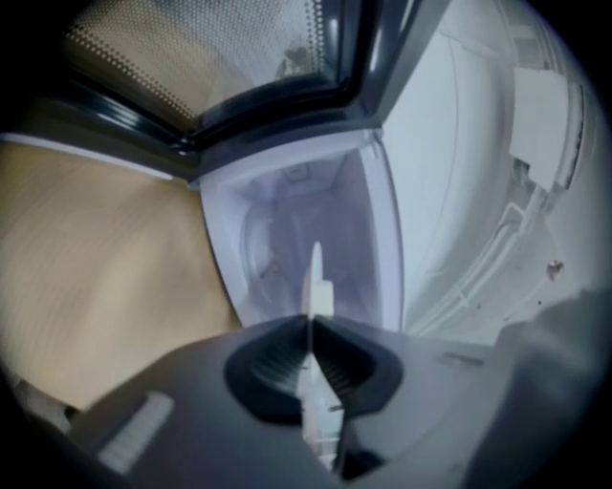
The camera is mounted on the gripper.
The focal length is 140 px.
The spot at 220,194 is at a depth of 160 mm.
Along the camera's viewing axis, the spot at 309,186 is 364 mm out.
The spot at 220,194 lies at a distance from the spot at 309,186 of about 250 mm.
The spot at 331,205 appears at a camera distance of 394 mm.
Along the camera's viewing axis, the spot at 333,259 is 416 mm out.
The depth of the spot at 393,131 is 658 mm.
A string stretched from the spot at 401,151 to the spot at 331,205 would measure 808 mm.
